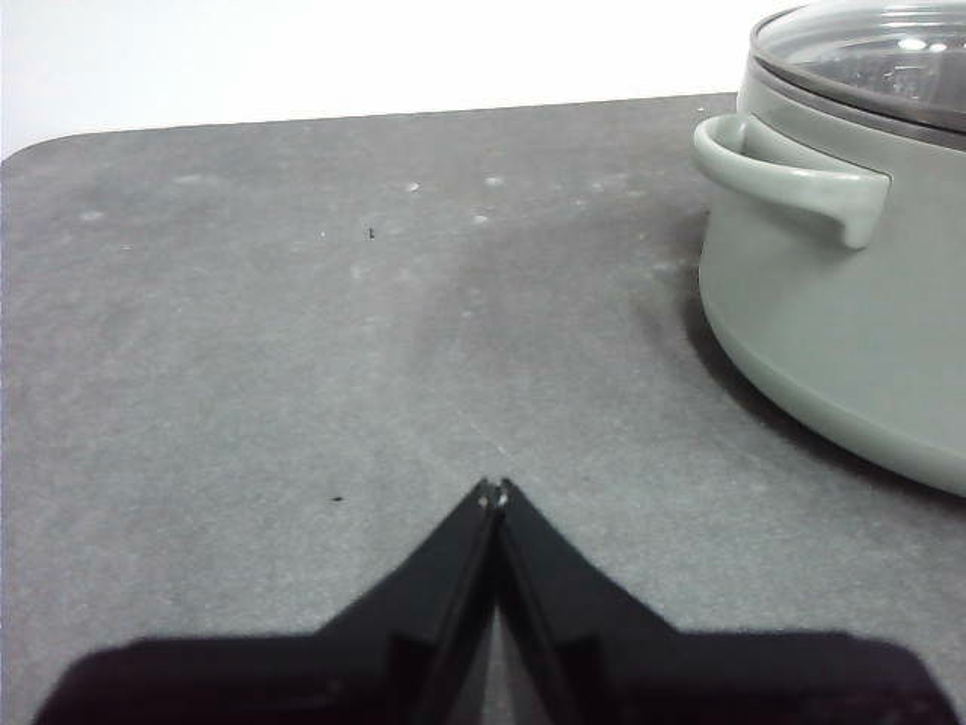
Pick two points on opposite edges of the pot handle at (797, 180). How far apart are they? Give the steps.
Physical size ≈ 6.6 cm
Opposite edges: (694, 135), (879, 217)
Size in the image = √((879 - 694)² + (217 - 135)²) = 202 px
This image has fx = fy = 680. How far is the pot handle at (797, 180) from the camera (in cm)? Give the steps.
Distance = focal length × physical size / size in the image = 680 × 6.6 / 202 = 22.2 cm
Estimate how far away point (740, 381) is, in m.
0.33
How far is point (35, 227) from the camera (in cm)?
49.9
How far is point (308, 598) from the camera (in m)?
0.24
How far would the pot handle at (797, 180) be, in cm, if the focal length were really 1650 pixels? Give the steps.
Distance = focal length × physical size / size in the image = 1650 × 6.6 / 202 = 53.9 cm
